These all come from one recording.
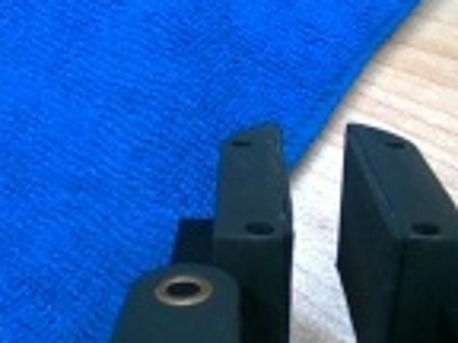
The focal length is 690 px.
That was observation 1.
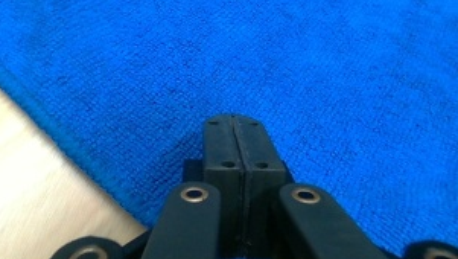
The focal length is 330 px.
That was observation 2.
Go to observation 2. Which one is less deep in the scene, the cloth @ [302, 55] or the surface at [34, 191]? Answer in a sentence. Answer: Comparing the cloth @ [302, 55] and the surface at [34, 191], the smaller distance from the camera belongs to the surface at [34, 191].
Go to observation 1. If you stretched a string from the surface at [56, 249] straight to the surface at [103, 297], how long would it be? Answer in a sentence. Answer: distance from the surface at [56, 249] to the surface at [103, 297] is roughly 13 mm
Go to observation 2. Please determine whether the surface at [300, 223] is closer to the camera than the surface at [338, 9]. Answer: yes
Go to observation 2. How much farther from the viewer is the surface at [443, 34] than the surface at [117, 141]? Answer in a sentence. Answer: Subtracting the depth of the surface at [117, 141] from that of the surface at [443, 34] gives 97 mm.
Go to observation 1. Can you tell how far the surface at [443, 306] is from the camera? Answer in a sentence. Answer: Along the camera's viewing axis, the surface at [443, 306] is 75 mm out.
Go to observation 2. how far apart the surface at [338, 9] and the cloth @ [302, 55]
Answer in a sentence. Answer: A straight line from the surface at [338, 9] to the cloth @ [302, 55] would be 47 mm long.
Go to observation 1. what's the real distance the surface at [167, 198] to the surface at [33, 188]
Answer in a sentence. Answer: As the crow flies, the surface at [167, 198] to the surface at [33, 188] is 25 mm.
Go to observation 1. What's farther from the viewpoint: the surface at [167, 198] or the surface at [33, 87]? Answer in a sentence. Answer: Of the pair the surface at [167, 198] and the surface at [33, 87], the one farther out is the surface at [33, 87].
